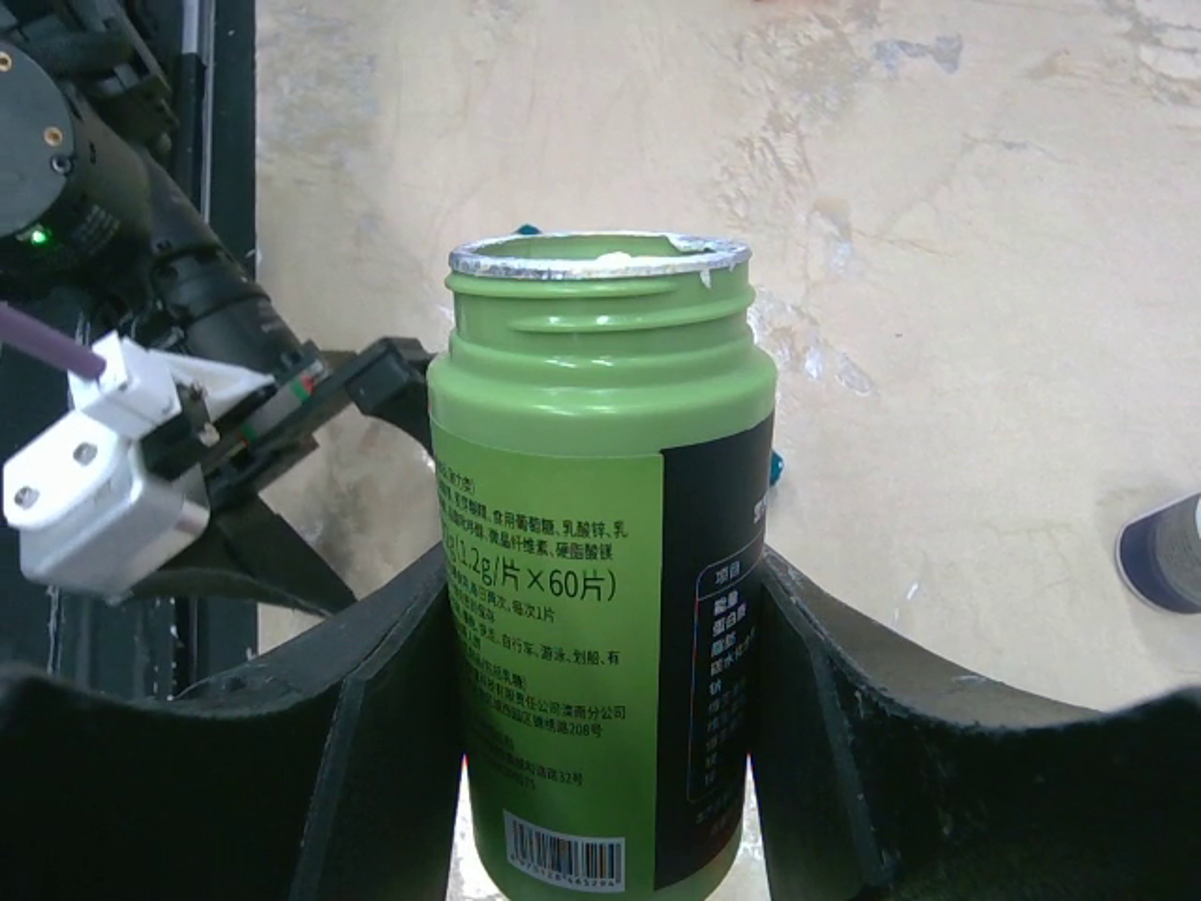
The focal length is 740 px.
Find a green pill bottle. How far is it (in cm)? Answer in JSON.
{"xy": [603, 385], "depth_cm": 8.3}
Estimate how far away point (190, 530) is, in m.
0.21
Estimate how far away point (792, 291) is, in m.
0.42
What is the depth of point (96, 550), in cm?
19.6
